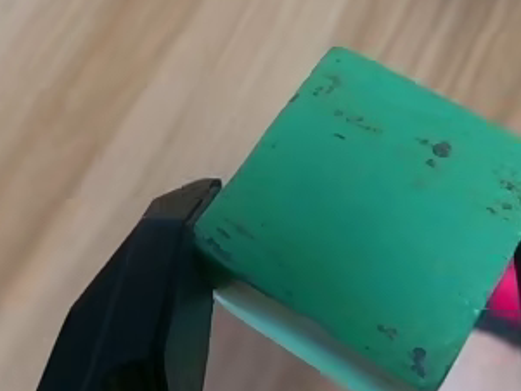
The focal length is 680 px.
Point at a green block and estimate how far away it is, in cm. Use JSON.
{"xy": [364, 232], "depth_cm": 9.7}
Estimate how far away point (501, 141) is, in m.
0.10
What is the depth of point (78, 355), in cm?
8.0
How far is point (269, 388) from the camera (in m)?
0.24
